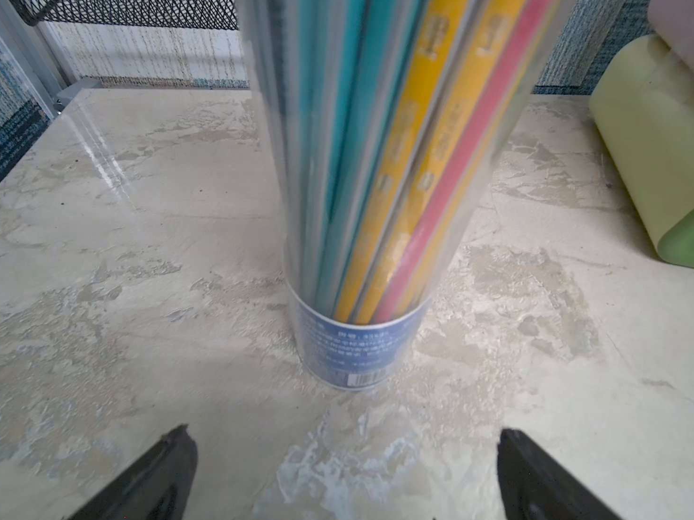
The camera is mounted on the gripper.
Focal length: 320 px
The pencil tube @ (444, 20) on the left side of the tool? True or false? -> False.
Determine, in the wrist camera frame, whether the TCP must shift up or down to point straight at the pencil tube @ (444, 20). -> Up.
